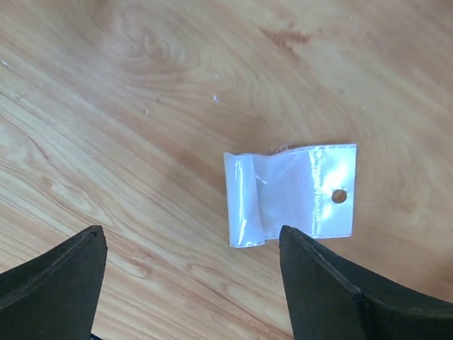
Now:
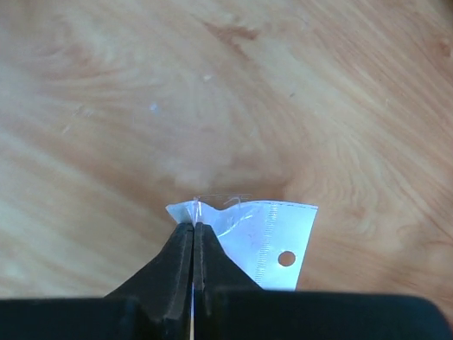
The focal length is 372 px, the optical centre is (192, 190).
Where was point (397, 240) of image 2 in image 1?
[451, 239]
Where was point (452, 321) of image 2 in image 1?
out of view
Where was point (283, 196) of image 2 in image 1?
hidden
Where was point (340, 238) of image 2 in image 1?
[385, 228]
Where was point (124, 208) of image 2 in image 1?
[187, 177]
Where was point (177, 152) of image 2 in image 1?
[233, 136]
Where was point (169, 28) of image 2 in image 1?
[232, 34]
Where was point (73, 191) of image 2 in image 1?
[149, 161]
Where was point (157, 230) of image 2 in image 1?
[212, 199]
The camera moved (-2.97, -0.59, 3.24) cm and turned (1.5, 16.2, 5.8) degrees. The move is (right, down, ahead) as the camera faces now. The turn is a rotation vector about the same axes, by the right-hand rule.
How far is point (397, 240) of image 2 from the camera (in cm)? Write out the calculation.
Match in image 1: (451, 239)
Lens distortion: small
Without the rotation = (451, 239) rotated by (-1.5, -16.2, -5.8) degrees = (322, 224)
Disparity in x = 322 - 397 = -75 px
Pixels from centre = 322 - 192 = 130 px
Depth = (focal length · move right - pixels from centre · move ahead) / disparity = (372 · (-2.97) - 130 · 3.24) / (-75) = (-1104.84 - 421.2) / (-75) = -1526.04 / (-75) = 20.3 cm
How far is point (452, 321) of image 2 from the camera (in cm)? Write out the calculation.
Match in image 1: out of view, so can't triangulate
Depth by eye ≈ 23.8 cm
